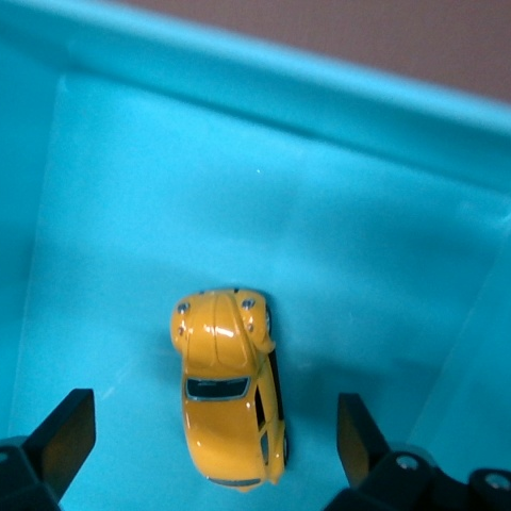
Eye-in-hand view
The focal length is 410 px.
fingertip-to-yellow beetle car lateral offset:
right by 0.004 m
